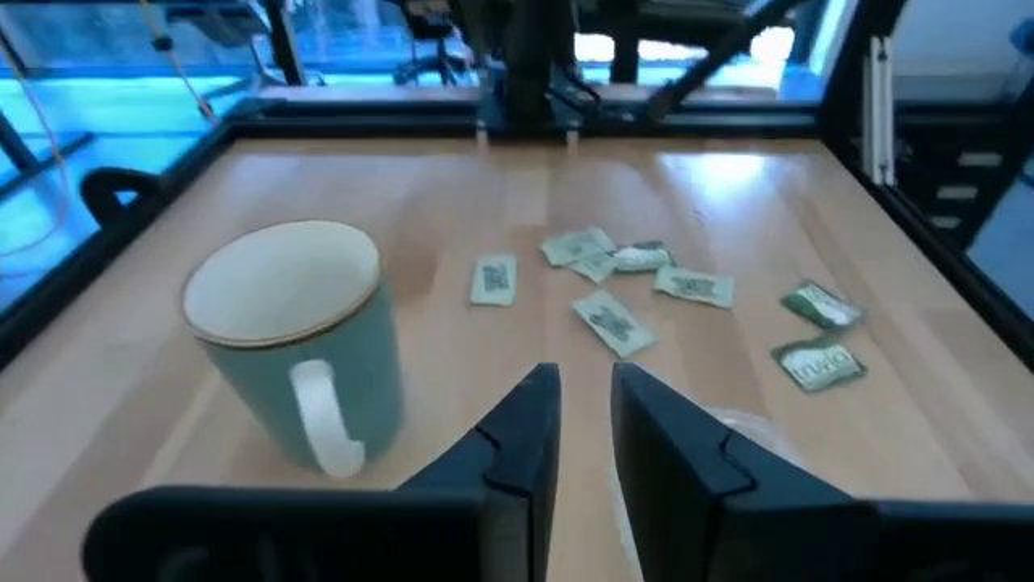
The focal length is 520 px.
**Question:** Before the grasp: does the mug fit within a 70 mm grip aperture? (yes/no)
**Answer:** No

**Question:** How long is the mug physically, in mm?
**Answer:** Around 139 mm

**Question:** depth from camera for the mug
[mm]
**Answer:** Around 244 mm

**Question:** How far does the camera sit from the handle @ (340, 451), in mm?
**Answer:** Around 225 mm

